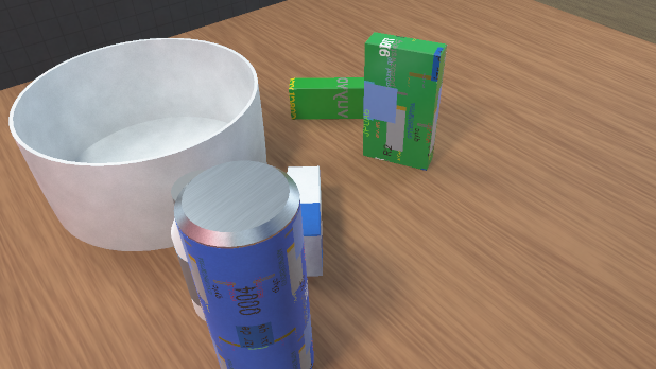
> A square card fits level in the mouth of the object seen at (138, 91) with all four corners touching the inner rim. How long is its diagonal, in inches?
7 inches.
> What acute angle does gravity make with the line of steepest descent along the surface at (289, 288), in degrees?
0°.
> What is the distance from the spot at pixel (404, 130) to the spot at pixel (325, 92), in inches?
4 inches.
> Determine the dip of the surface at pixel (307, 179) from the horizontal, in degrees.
0°.
